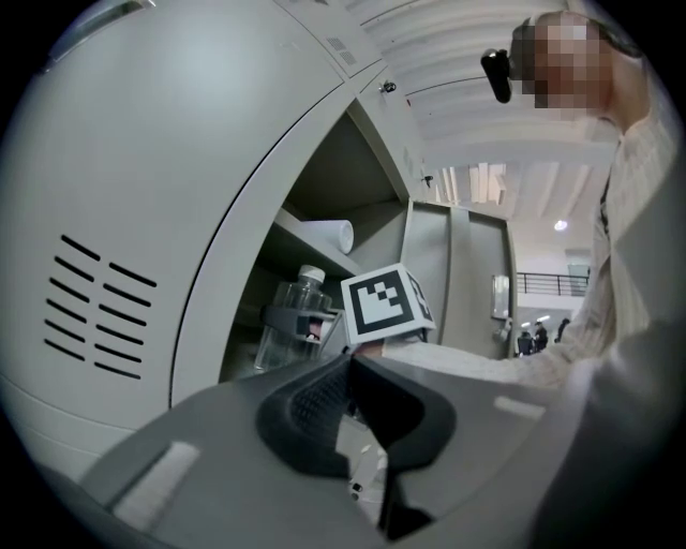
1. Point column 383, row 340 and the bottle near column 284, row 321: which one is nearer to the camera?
point column 383, row 340
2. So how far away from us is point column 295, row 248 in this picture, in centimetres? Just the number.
23.0
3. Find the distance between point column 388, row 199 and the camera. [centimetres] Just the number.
40.0
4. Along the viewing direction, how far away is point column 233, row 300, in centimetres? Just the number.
8.9
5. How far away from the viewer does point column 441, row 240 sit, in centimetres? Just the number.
31.2
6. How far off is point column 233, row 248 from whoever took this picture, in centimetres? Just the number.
8.8
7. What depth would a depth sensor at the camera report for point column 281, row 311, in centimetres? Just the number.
17.6
